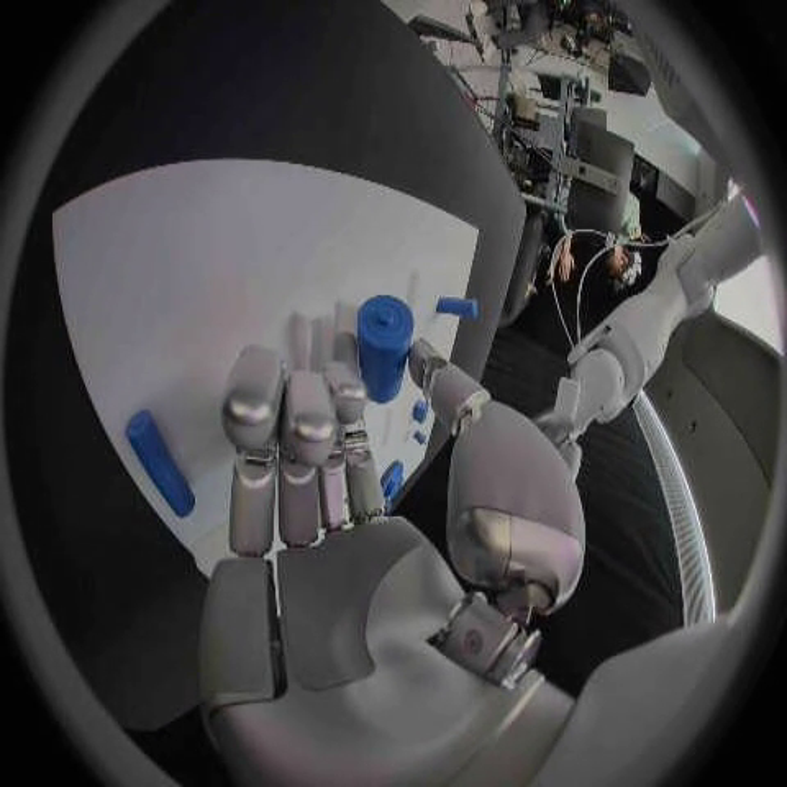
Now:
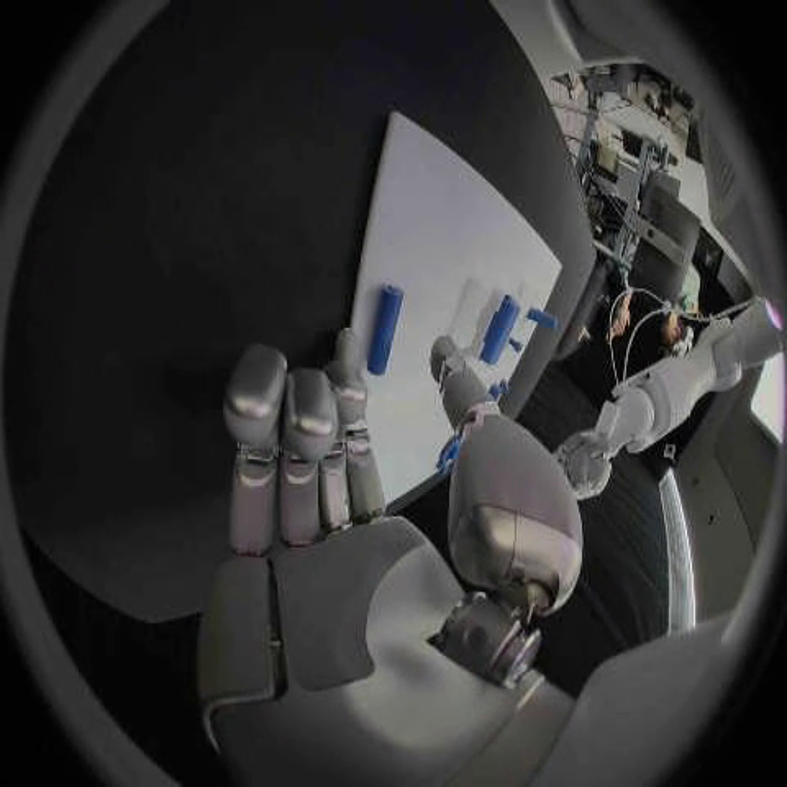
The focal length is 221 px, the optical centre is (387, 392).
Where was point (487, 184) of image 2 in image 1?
[270, 164]
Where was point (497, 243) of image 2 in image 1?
[332, 241]
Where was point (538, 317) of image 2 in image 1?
[452, 307]
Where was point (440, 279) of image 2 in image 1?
[230, 350]
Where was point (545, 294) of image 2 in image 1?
[462, 271]
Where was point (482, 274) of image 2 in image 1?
[320, 298]
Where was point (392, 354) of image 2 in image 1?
[211, 469]
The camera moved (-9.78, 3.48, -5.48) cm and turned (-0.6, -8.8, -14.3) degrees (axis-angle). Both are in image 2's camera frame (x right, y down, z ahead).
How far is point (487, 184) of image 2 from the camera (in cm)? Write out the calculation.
In image 1: (270, 164)
Lens distortion: too large to triangulate
Depth ≈ 13.2 cm
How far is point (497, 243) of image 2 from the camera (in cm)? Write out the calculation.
In image 1: (332, 241)
Lens distortion: too large to triangulate
Depth ≈ 17.3 cm
